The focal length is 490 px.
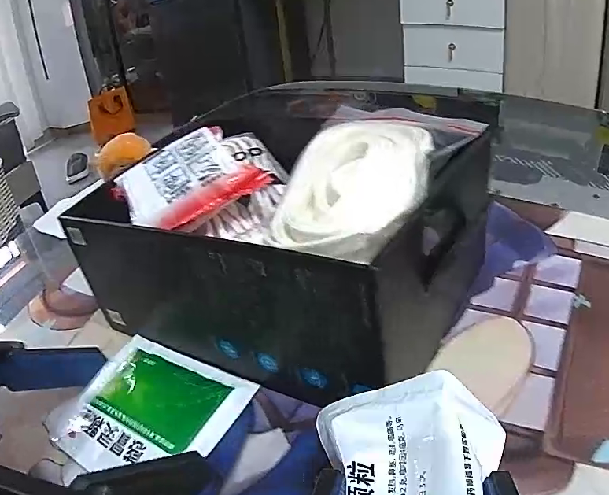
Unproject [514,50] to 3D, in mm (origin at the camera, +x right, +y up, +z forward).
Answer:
(598, 648, 1323)

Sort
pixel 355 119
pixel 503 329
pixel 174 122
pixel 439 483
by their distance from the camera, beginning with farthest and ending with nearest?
pixel 174 122 → pixel 355 119 → pixel 503 329 → pixel 439 483

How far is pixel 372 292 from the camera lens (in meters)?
0.14

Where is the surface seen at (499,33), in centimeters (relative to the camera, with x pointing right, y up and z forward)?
(54.9, 70.5, 133.0)

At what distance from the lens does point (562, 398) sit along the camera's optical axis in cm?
16.3

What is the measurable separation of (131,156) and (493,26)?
128.6cm

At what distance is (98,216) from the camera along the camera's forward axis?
24.3cm

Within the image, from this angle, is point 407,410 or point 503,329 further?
point 503,329

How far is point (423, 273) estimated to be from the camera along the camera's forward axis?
0.536ft

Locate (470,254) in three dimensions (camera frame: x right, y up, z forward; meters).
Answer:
(0.076, -0.002, 0.215)

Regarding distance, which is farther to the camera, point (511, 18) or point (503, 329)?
point (511, 18)

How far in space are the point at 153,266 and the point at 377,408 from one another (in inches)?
4.42

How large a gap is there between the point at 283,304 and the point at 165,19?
7.408 feet

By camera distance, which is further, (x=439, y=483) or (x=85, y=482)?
(x=85, y=482)

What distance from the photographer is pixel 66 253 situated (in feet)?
1.21

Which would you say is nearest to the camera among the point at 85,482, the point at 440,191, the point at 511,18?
the point at 85,482

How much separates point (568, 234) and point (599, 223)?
0.03 meters

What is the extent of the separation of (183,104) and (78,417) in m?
2.24

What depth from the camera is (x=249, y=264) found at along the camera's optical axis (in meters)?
0.16

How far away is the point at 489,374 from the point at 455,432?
77 mm

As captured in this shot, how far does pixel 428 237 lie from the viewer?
0.532 ft

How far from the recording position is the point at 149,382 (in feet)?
0.70

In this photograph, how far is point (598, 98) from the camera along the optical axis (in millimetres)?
1235
